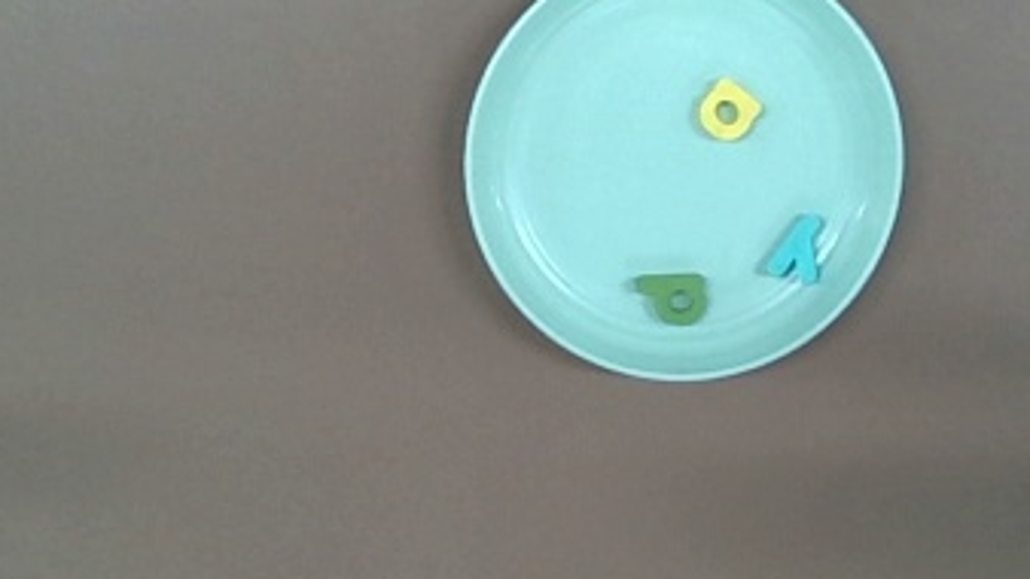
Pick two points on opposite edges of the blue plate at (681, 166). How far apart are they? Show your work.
True size ≈ 19.6 cm
Edge pixels: (471, 131), (896, 192)
Apparent size = sqrt((896 - 471)^2 + (192 - 131)^2) = 429 px
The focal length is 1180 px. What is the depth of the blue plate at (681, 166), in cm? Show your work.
Distance from the camera = focal length * true size / apparent size = 1180 * 19.6 / 429 = 53.9 cm
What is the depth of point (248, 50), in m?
0.548
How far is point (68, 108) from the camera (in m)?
0.552
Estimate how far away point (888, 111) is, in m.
0.531
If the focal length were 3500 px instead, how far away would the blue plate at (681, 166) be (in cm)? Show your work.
Distance from the camera = focal length * true size / apparent size = 3500 * 19.6 / 429 = 159.9 cm
